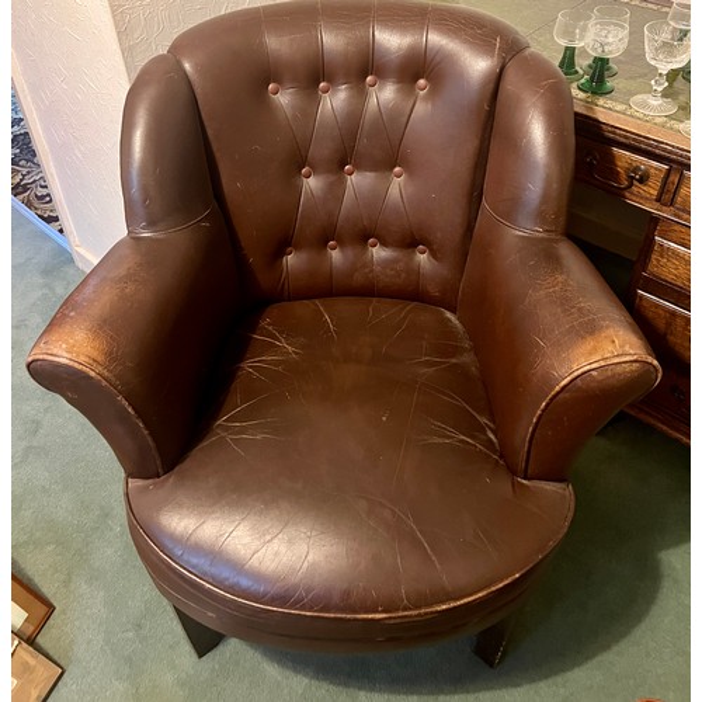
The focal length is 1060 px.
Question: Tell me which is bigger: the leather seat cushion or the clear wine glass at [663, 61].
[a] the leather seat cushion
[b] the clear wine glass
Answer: a

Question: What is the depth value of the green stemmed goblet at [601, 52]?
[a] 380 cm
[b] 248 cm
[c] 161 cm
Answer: c

